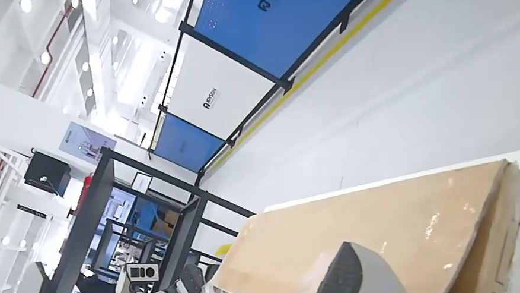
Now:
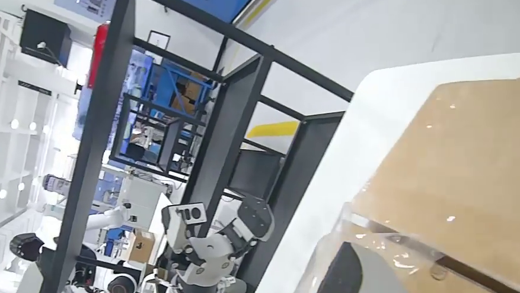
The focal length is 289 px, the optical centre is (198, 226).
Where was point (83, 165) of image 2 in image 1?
[61, 272]
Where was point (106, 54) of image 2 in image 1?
[89, 193]
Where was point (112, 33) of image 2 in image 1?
[96, 180]
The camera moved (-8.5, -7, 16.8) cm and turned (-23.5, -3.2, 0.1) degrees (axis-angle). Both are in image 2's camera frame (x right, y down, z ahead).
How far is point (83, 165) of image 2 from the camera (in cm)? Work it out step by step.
Same point in image 1: (61, 272)
Lens distortion: small
Corrected for the turn = (61, 272) rotated by (23.5, 3.2, -0.1) degrees = (78, 152)
Disparity in y = 152 − 165 = -13 px
Pixels from centre = 152 − 226 = -74 px
Depth = (focal length × move down − pixels from centre × move ahead) / disparity = (289 × (-7) − (-74) × 16.8) / (-13) = (-2023 − (-1243.2)) / (-13) = -779.8 / (-13) = 60.0 cm
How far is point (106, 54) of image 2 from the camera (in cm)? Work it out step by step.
Same point in image 1: (89, 193)
Lens distortion: too large to triangulate
Depth ≈ 55.9 cm
